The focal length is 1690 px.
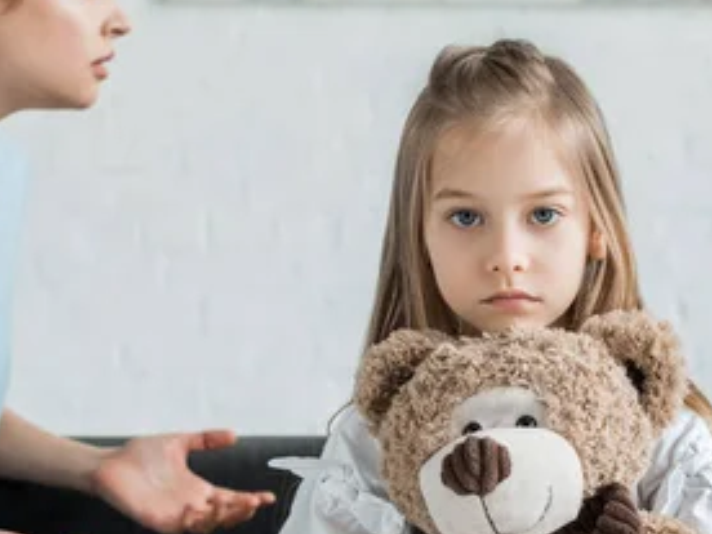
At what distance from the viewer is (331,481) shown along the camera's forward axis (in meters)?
1.53

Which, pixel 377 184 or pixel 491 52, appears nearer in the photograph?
pixel 491 52

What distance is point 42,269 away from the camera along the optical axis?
3.43 m

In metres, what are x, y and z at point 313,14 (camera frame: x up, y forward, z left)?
(0.50, 3.37, 0.08)

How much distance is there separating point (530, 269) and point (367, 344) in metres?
0.22

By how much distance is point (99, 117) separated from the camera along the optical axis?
11.2ft

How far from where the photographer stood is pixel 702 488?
1.45 metres

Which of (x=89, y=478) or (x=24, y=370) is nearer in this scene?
(x=89, y=478)

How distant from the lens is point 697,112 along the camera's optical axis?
3324 millimetres

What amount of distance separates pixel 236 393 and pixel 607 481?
210cm

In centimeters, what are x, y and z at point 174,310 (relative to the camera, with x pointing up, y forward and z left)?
(-9, 341, 36)

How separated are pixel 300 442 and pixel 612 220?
61cm

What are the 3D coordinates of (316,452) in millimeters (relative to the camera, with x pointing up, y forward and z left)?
(-218, 2000, 46)

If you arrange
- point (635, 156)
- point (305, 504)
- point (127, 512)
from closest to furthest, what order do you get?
point (305, 504)
point (127, 512)
point (635, 156)

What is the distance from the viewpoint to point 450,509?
4.24ft

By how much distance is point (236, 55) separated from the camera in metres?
3.39

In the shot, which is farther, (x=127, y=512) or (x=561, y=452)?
(x=127, y=512)

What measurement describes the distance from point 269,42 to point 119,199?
0.43 meters

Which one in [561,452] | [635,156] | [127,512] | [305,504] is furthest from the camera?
[635,156]

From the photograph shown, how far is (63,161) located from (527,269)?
2.08 m

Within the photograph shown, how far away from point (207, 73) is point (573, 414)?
2.17m

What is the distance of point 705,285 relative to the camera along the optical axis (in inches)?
131

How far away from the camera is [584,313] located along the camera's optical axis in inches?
62.4
